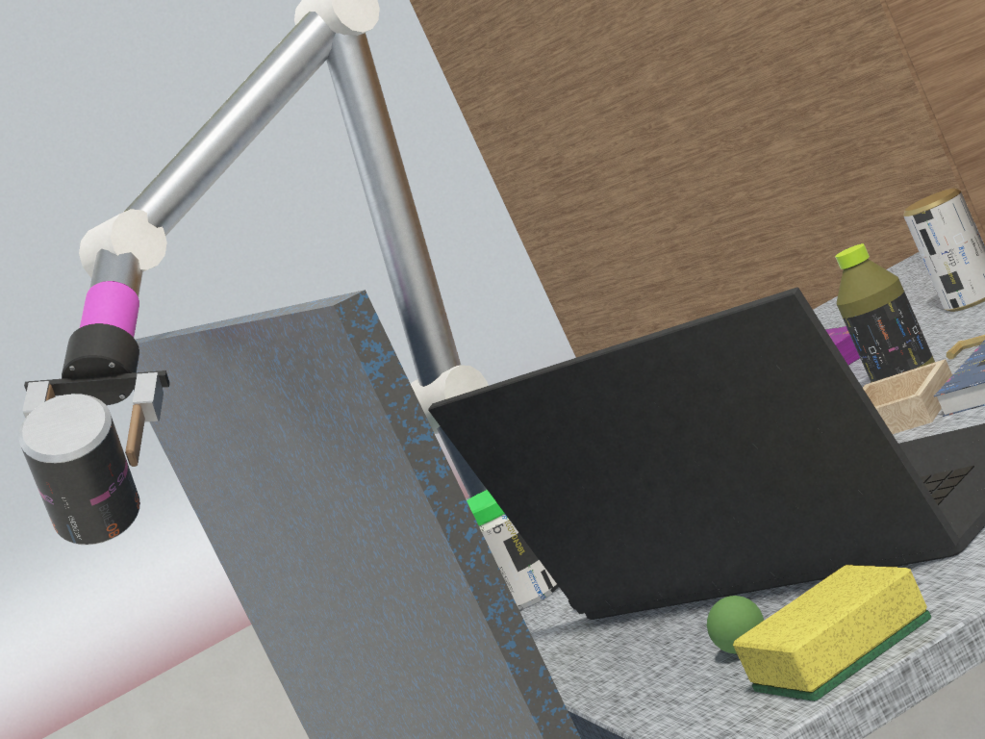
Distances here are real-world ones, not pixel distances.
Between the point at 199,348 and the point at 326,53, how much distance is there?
1.232ft

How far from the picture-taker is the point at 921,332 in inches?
67.41

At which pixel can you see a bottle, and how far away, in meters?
[879,317], 1.692 meters

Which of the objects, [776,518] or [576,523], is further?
[576,523]

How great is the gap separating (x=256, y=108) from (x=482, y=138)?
16.386 ft

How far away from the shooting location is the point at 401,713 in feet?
4.610

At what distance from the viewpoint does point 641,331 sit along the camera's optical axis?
638.6 cm

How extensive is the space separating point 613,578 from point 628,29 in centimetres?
452.1

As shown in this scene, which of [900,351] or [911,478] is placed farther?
[900,351]

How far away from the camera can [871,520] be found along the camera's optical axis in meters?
1.231

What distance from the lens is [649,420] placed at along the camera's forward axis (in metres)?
1.277

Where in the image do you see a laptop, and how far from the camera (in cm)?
(713,464), 127.3 cm

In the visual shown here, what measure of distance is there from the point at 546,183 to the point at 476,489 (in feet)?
15.757

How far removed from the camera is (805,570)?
1.294 metres

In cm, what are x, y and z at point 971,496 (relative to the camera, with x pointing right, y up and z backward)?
(34.9, -9.2, -128.2)

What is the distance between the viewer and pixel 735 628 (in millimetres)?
1202

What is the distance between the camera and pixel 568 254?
6514mm

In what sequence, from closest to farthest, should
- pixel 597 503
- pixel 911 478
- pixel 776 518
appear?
pixel 911 478 < pixel 776 518 < pixel 597 503

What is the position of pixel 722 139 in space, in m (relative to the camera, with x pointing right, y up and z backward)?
(0.736, 0.736, -5.619)
